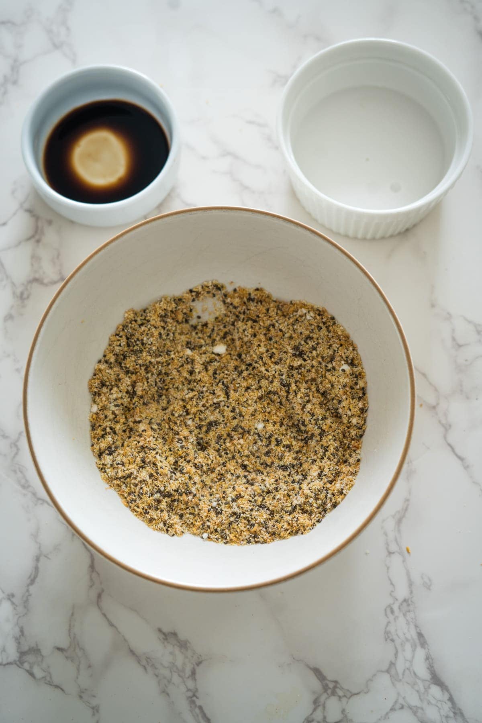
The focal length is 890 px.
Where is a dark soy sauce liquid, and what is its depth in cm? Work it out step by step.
Position in the image: (104, 152)
Edges: (43, 169), (166, 136)
Size in pixels = sqrt((166 - 43)**2 + (169 - 136)**2) = 127 px
Physical size ~ 6.6 cm
Distance from the camera = focal length * physical size / size in pixels = 890 * 6.6 / 127 = 46.3 cm
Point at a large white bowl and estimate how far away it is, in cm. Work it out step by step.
Position in the image: (171, 273)
Edges: (53, 499), (362, 267)
Size in pixels = sqrt((362 - 53)**2 + (499 - 267)**2) = 386 px
Physical size ~ 18.2 cm
Distance from the camera = focal length * physical size / size in pixels = 890 * 18.2 / 386 = 42.0 cm
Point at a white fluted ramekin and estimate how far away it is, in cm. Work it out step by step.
Position in the image: (373, 135)
Edges: (345, 235), (400, 43)
Size in pixels = sqrt((400 - 345)**2 + (235 - 43)**2) = 200 px
Physical size ~ 10.1 cm
Distance from the camera = focal length * physical size / size in pixels = 890 * 10.1 / 200 = 44.9 cm
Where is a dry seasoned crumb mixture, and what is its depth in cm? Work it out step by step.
Position in the image: (230, 413)
Edges: (93, 403), (364, 424)
Size in pixels = sqrt((364 - 93)**2 + (424 - 403)**2) = 272 px
Physical size ~ 13.3 cm
Distance from the camera = focal length * physical size / size in pixels = 890 * 13.3 / 272 = 43.5 cm
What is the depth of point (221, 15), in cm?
47.4
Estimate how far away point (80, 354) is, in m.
0.43
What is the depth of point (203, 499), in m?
0.43
